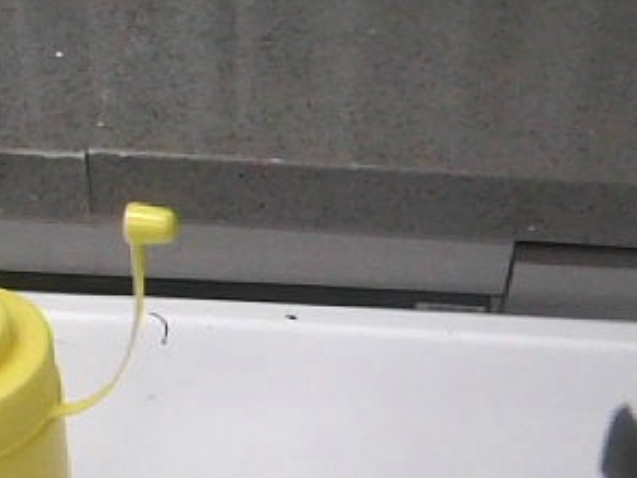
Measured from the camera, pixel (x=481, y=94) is 23.8 inches away.
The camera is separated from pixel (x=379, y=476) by 19.2 inches.
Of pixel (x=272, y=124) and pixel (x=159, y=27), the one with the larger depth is pixel (x=159, y=27).
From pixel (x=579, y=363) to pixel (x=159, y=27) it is 12.4 inches.
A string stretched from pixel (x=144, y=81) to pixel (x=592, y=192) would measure 9.7 inches.
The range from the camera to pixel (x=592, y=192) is 21.2 inches.
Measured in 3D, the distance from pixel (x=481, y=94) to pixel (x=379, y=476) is 9.1 inches.
